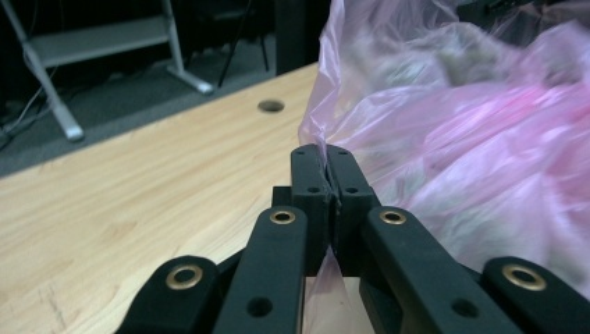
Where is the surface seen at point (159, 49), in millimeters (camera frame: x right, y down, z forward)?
(-934, -812, 2064)

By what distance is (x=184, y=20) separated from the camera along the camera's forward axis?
2.022 metres

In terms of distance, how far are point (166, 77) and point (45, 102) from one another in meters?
0.690

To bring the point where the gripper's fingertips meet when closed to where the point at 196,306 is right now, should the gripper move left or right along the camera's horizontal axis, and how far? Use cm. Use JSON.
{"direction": "left", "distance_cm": 2.6}

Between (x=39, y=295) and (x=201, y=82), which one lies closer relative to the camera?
(x=39, y=295)

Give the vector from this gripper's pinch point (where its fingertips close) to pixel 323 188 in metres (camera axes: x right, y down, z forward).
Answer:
(-0.001, -0.001, -0.027)

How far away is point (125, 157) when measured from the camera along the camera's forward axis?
424 mm

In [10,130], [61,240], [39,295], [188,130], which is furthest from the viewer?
[10,130]

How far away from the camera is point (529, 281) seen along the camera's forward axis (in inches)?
2.15

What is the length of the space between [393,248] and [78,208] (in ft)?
1.307

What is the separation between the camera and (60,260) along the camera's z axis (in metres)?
0.298

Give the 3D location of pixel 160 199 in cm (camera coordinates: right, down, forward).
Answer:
(-16.4, 3.9, 36.7)

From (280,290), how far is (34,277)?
0.347 metres

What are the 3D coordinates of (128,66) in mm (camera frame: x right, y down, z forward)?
(-1103, -672, 1989)

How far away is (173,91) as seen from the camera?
6.294ft

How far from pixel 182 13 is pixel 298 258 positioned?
231.9 cm

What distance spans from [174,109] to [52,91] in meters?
0.611

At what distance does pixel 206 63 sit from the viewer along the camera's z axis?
2226 millimetres

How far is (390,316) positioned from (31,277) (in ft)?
1.164

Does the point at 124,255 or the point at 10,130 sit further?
the point at 10,130

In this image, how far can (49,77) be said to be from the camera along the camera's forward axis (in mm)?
1652

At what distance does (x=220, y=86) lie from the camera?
1.960 m

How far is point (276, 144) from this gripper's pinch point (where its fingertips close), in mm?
359

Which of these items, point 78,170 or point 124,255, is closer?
point 124,255

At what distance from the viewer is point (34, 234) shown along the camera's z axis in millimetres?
320

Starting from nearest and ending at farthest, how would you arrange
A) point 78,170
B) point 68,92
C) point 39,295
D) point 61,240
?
point 39,295 < point 61,240 < point 78,170 < point 68,92

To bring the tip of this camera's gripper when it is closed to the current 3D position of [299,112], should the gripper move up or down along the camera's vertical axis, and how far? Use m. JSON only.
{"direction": "up", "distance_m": 0.107}
